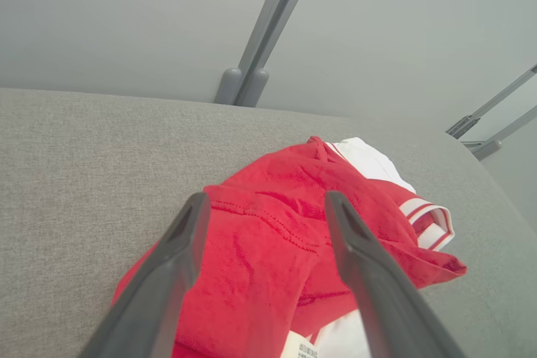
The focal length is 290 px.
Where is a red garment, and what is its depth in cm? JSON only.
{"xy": [269, 290], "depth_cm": 15.8}
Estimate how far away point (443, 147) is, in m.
0.552
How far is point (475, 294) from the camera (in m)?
0.332
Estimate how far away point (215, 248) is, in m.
0.169
